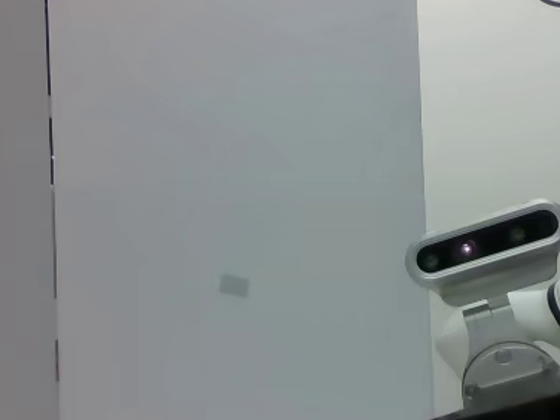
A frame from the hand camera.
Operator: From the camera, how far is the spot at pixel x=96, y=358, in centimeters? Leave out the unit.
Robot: 89.1
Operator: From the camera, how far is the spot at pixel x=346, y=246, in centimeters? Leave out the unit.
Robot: 83.0
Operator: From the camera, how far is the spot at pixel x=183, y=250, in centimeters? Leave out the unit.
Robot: 87.3
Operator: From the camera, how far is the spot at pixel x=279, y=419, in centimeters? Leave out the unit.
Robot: 84.7
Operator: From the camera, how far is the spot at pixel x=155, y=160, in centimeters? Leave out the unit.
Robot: 88.4
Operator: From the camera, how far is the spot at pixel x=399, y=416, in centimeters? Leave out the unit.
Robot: 81.7
